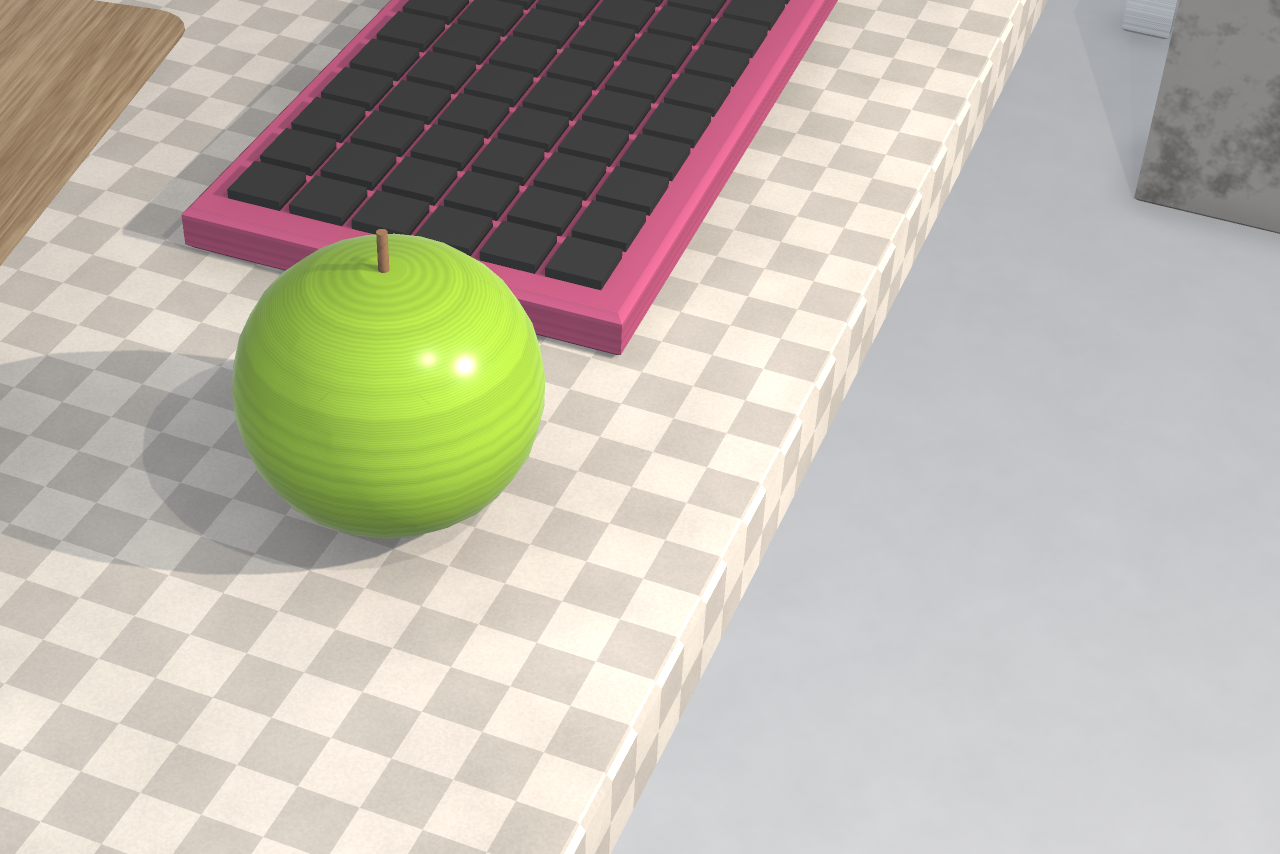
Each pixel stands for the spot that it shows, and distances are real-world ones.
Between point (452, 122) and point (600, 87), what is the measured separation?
5.1 centimetres

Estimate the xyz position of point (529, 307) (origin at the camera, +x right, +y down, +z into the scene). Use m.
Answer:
(-0.029, -0.032, 0.538)

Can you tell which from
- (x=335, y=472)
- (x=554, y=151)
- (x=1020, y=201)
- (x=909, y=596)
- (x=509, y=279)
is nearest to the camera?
(x=335, y=472)

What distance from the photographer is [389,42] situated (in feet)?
2.062

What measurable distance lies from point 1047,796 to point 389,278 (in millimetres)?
1002

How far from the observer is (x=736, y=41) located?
63.7cm

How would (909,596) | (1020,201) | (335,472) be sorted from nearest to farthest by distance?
(335,472) < (909,596) < (1020,201)

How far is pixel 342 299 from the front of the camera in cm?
44.6

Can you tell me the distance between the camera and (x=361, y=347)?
17.31 inches

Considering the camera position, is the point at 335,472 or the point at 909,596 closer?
the point at 335,472

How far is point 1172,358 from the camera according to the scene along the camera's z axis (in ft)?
5.672

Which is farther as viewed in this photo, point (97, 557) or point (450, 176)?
point (450, 176)

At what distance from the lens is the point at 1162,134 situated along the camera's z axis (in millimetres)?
1860

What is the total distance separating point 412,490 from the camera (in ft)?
1.470

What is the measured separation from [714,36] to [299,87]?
0.431 feet

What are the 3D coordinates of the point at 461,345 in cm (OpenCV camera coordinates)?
(-3.9, -1.8, 44.5)

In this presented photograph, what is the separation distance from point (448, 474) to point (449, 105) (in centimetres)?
18.6

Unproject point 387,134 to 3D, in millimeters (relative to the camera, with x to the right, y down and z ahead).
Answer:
(-73, -85, 588)

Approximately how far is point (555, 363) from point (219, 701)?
0.460 feet

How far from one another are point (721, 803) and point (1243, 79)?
2.843 ft

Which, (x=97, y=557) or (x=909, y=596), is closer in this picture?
(x=97, y=557)

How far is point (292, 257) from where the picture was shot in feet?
1.827

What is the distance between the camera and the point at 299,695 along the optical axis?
1.455 feet
